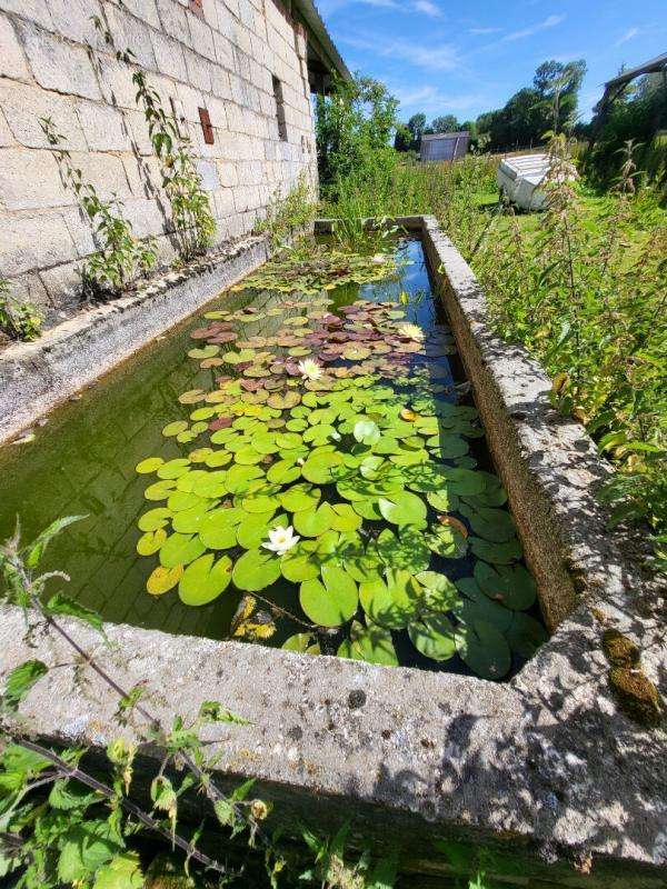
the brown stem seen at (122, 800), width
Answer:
0.01m
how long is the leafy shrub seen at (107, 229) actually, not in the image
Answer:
0.73m
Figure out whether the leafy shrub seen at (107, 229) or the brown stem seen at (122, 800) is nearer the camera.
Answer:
the brown stem
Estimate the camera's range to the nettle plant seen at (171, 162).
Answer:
2.24m
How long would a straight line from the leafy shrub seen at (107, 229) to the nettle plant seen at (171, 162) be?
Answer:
0.60m
